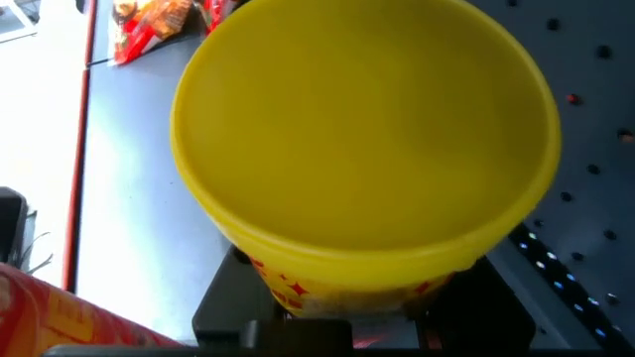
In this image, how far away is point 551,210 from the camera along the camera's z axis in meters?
0.184

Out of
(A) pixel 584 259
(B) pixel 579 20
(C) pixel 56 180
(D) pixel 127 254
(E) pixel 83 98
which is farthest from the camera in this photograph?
(E) pixel 83 98

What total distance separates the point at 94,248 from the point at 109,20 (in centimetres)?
42.4

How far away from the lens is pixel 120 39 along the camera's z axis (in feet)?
1.459

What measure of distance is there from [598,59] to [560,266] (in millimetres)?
117

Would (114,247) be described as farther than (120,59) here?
No

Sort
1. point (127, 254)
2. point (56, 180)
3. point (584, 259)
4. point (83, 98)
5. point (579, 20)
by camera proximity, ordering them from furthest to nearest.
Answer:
point (83, 98)
point (56, 180)
point (127, 254)
point (584, 259)
point (579, 20)

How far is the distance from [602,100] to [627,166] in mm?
31

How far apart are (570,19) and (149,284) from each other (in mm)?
316

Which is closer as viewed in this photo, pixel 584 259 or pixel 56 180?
pixel 584 259

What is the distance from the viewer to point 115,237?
0.953 feet

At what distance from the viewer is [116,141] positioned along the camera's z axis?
1.192 ft

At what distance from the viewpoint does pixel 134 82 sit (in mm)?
427

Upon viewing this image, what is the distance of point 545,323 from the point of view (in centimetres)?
18.3

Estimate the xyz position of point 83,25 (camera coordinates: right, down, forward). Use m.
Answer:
(-0.384, -0.251, 0.530)

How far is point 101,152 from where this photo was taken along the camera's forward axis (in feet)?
1.165

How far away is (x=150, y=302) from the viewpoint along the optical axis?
10.01 inches

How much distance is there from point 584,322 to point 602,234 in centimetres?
5.2

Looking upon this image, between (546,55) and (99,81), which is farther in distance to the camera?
(99,81)

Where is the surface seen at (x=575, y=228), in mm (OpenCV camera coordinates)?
(140, 28, 173)

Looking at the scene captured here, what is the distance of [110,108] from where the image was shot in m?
0.398

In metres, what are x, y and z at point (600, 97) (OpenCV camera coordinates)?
(0.122, -0.034, 0.138)

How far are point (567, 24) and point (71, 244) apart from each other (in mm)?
383
